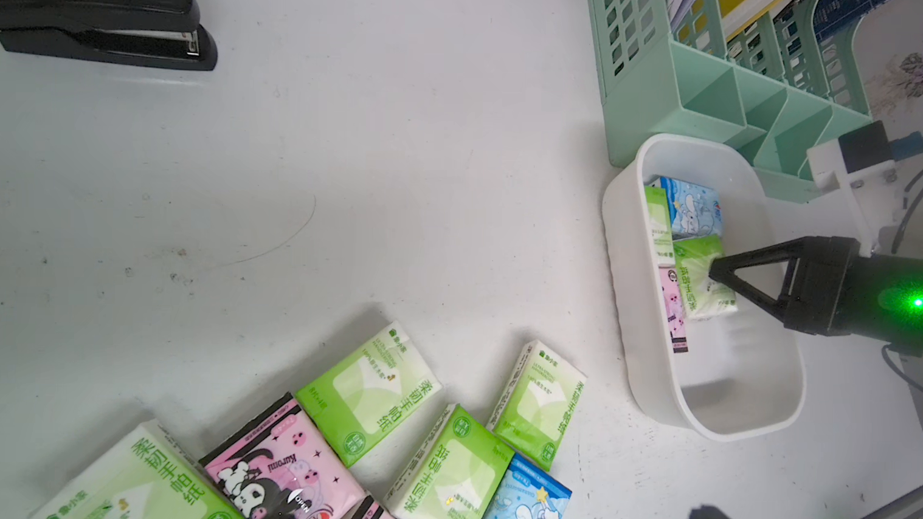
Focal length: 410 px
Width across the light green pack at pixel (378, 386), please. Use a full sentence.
The real-world width of the light green pack at pixel (378, 386) is close to 0.051m.
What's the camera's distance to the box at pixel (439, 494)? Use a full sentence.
The z-distance from the camera to the box at pixel (439, 494) is 0.256m.
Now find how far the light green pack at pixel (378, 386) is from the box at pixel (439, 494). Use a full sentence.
The estimated distance from the light green pack at pixel (378, 386) to the box at pixel (439, 494) is 0.074m.
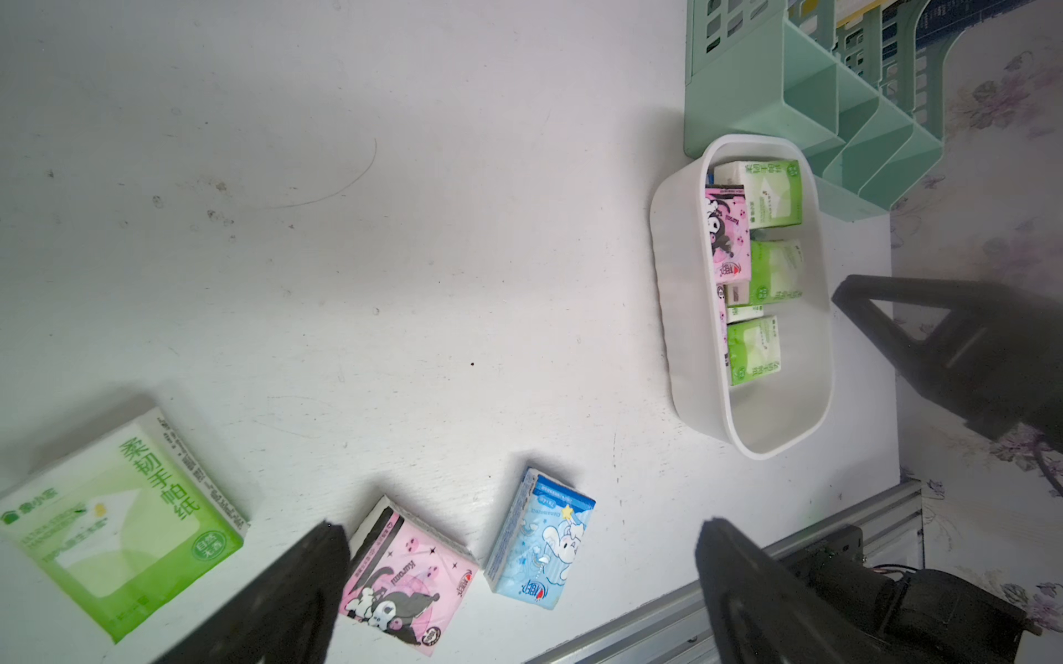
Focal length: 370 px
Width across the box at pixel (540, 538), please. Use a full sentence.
The real-world width of the box at pixel (540, 538) is close to 0.056m.
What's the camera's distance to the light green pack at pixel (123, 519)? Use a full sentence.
The z-distance from the camera to the light green pack at pixel (123, 519) is 0.158m.
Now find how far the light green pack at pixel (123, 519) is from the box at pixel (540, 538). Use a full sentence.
The estimated distance from the light green pack at pixel (123, 519) to the box at pixel (540, 538) is 0.211m.
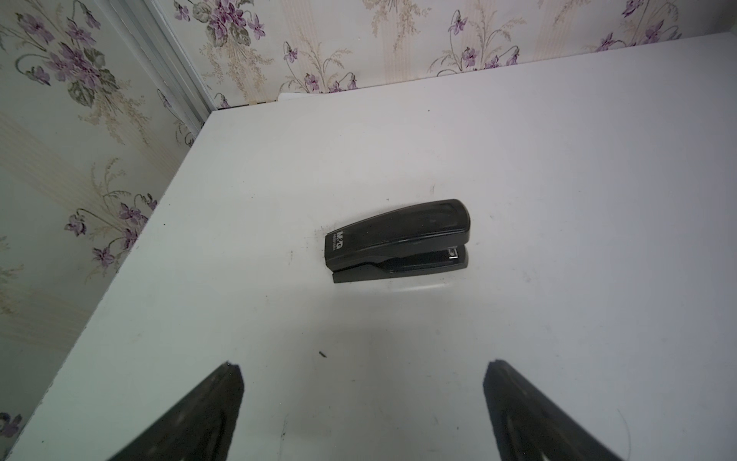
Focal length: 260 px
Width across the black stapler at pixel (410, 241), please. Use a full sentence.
The real-world width of the black stapler at pixel (410, 241) is close to 0.046m.
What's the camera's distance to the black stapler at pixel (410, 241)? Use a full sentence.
The z-distance from the camera to the black stapler at pixel (410, 241) is 0.169m.
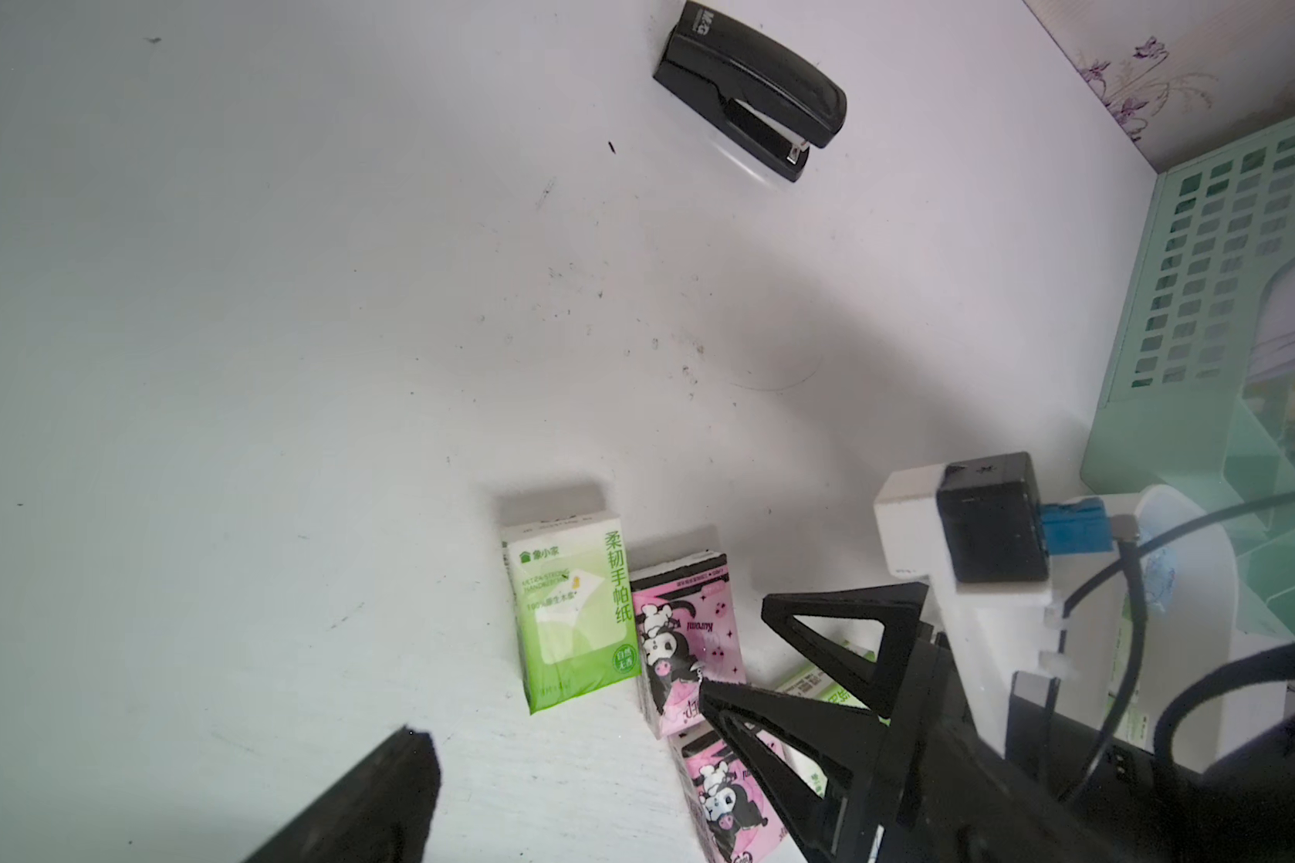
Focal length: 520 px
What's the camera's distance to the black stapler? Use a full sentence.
The z-distance from the camera to the black stapler is 0.274m.
